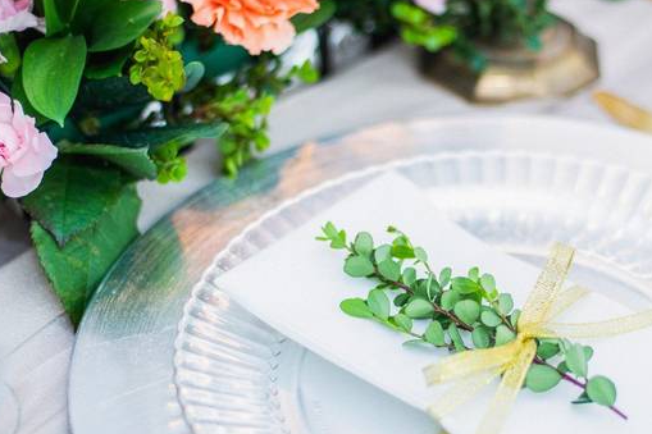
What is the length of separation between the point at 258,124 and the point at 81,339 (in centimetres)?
29

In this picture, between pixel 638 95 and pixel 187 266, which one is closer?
pixel 187 266

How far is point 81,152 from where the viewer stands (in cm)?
76

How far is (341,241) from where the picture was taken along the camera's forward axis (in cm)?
69

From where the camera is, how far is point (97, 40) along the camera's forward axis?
29.4 inches

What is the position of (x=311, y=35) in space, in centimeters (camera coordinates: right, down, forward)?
(-1, -15, 94)

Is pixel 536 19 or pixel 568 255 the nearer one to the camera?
pixel 568 255

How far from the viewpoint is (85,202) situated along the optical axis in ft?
2.46

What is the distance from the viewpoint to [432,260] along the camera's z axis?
714 mm

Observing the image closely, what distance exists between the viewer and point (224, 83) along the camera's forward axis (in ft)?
2.79

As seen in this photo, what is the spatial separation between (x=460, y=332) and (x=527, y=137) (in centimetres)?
24

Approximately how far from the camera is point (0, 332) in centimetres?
74

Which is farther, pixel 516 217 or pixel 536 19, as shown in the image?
pixel 536 19

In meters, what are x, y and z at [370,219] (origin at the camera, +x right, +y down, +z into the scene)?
(0.03, 0.00, 0.74)

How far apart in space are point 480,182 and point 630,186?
0.34 feet

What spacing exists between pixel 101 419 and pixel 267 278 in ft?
0.41

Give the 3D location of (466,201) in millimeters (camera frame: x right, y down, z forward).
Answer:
(97, -11, 794)

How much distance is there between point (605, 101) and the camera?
35.7 inches

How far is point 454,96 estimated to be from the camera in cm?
95

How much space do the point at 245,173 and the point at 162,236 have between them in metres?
0.09

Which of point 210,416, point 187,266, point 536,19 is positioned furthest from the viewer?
point 536,19

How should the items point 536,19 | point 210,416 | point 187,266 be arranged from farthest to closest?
point 536,19
point 187,266
point 210,416

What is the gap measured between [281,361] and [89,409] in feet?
0.37
